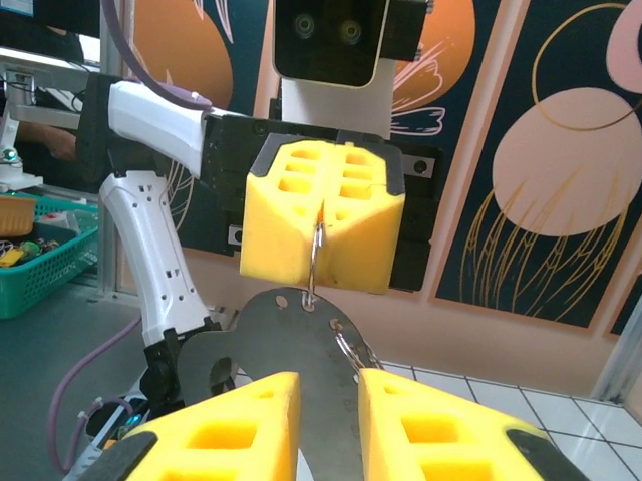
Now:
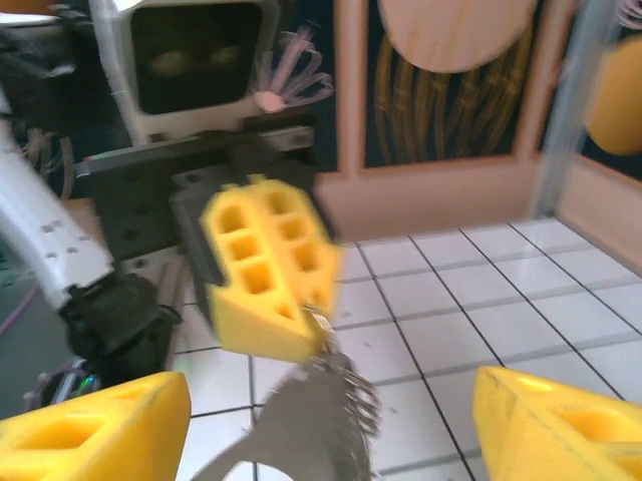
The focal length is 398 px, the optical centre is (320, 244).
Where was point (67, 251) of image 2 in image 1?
[175, 296]
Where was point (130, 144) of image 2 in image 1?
moved
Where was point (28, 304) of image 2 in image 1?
[102, 325]
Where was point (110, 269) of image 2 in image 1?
[202, 323]
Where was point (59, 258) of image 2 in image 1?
[167, 300]
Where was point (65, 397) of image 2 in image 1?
[110, 427]
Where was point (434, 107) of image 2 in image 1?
[517, 261]
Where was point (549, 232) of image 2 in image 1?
[612, 418]
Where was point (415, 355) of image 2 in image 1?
out of view
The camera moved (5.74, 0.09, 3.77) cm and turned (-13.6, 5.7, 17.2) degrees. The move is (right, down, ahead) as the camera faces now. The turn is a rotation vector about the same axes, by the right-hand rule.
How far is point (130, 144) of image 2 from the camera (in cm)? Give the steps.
Match in image 1: it moved, so can't triangulate
Depth by eye ≈ 19.5 cm
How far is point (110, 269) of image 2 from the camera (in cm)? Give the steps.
Match in image 1: (202, 323)
Lens distortion: small
With the camera's turn undone = (202, 323) rotated by (13.6, -5.7, -17.2) degrees = (177, 267)
Disparity in x = 177 - 110 = 67 px
Pixels from centre = 177 - 320 = -143 px
Depth = (focal length × move right - pixels from centre × move ahead) / disparity = (398 × 5.74 - (-143) × 3.77) / 67 = (2284.52 - (-539.11)) / 67 = 2823.63 / 67 = 42.1 cm
